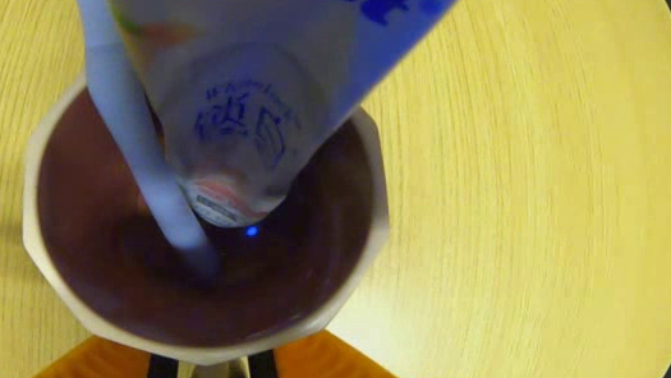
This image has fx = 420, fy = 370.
Quick sanity check: the wooden table at (x=538, y=165) more than 16 inches out from the camera?
no
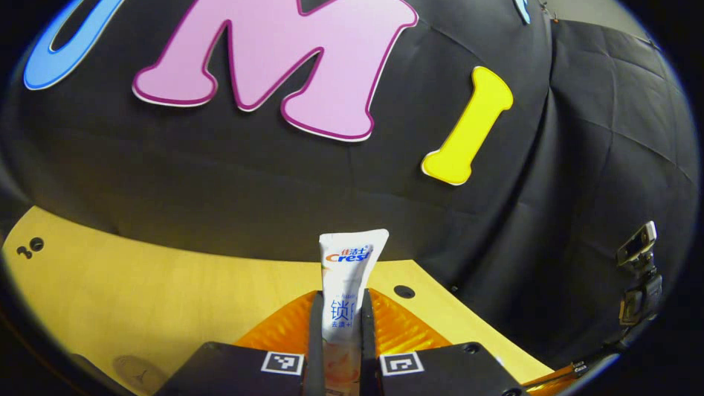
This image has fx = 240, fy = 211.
Quick sanity check: the toothpaste at (x=345, y=301) more than 10 inches out from the camera?
no
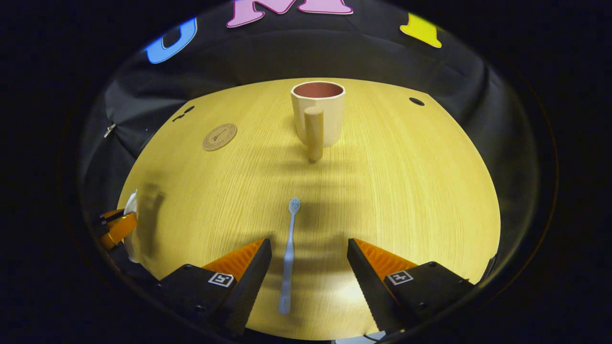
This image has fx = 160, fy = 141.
Quick sanity check: the bench at (x=406, y=191) more than 3.6 inches out from the camera?
yes
